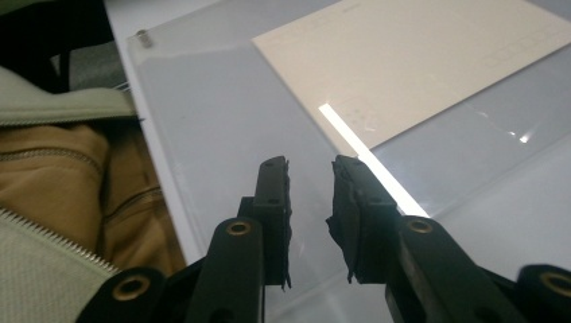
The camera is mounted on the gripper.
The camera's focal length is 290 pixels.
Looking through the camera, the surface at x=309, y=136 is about 17.5 cm away.
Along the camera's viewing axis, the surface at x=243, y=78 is 20.8 cm out.
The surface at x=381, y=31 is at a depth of 21.7 cm.
